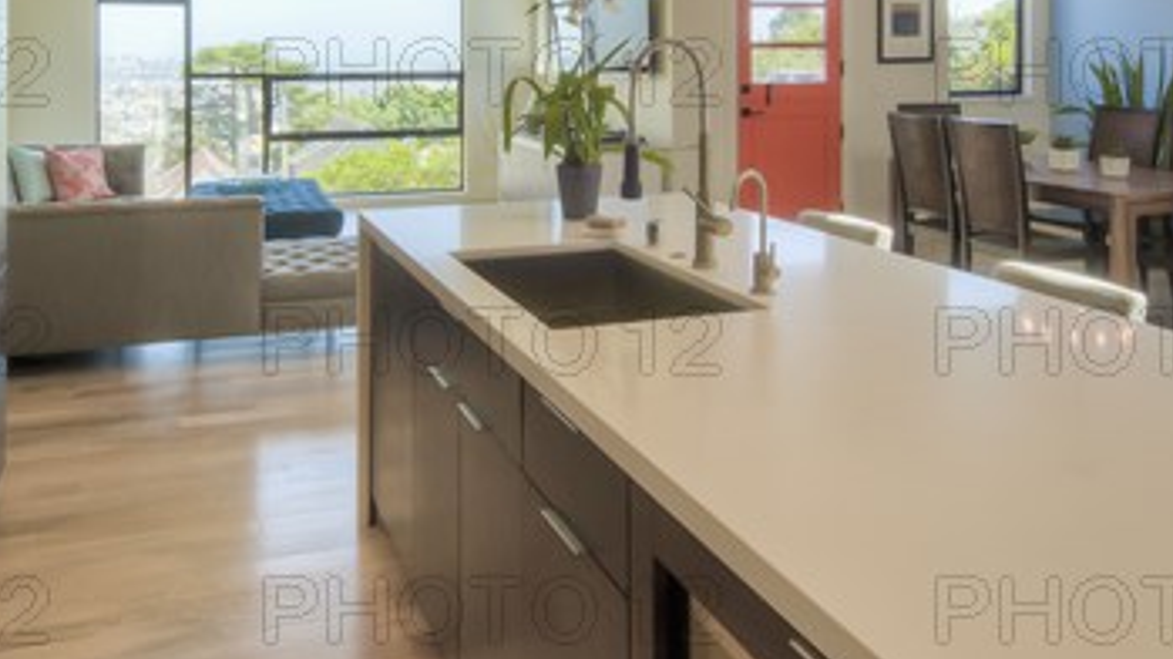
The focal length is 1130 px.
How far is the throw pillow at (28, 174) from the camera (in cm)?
573.4
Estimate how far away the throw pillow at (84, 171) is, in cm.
613.5
